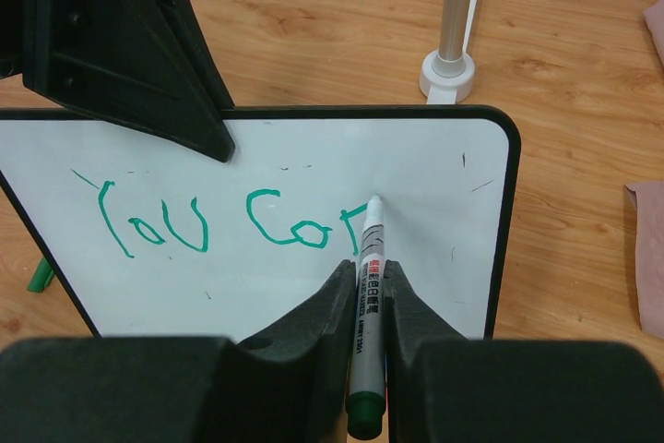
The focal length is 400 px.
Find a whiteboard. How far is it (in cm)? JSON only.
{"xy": [191, 244], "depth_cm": 24.2}
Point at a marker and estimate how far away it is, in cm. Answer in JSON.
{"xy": [367, 360], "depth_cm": 10.0}
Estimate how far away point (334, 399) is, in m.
0.086
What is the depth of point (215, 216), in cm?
22.9
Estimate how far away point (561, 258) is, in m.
0.354
